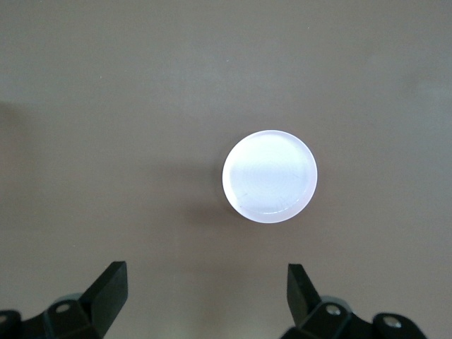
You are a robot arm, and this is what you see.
The plate measures 18.3 cm across.
The plate has a depth from the camera of 53.9 cm.
